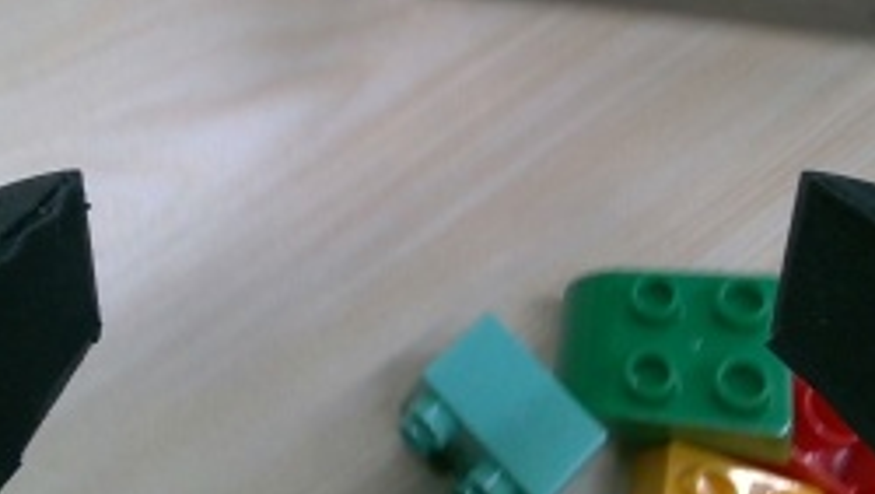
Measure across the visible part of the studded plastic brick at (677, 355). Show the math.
Actual span ~ 3.1 cm
Edges: (672, 432), (684, 275)
Apparent span = sqrt((684 - 672)**2 + (432 - 275)**2) = 157 px
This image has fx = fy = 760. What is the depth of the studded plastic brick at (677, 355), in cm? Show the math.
Distance = focal length * actual span / apparent span = 760 * 3.1 / 157 = 15.0 cm
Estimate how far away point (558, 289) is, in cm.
18.7
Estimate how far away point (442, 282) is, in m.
0.185
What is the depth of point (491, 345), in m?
0.146
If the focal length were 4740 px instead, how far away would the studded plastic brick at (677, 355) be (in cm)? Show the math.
Distance = focal length * actual span / apparent span = 4740 * 3.1 / 157 = 93.6 cm
